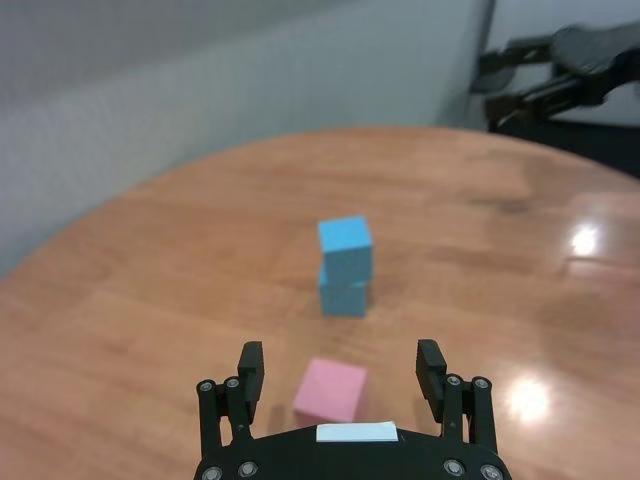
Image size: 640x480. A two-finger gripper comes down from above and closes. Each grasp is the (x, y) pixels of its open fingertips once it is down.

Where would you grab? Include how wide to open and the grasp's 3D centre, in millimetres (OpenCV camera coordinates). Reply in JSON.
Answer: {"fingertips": [[303, 275], [387, 265]], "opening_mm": 55, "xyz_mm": [20, 17, 257]}

